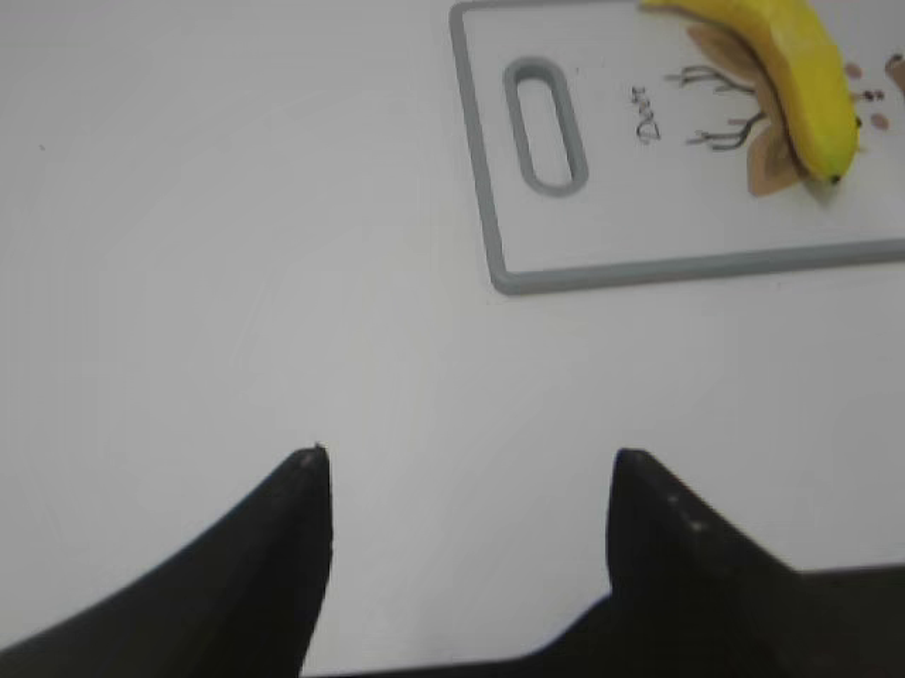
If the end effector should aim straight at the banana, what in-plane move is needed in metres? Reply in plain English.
0.197 metres to the right and 0.087 metres up to line up with the banana.
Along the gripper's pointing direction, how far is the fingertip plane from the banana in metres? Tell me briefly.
Still 0.364 metres.
